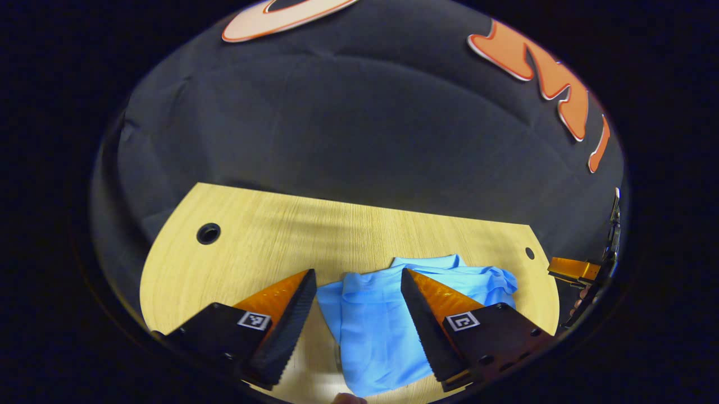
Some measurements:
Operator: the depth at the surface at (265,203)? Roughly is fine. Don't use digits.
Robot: thirty-five centimetres
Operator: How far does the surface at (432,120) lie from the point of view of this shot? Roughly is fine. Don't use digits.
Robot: twenty-two centimetres
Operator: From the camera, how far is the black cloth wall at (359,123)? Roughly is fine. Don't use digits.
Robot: twenty-four centimetres
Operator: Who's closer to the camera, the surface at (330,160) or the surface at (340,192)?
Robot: the surface at (330,160)
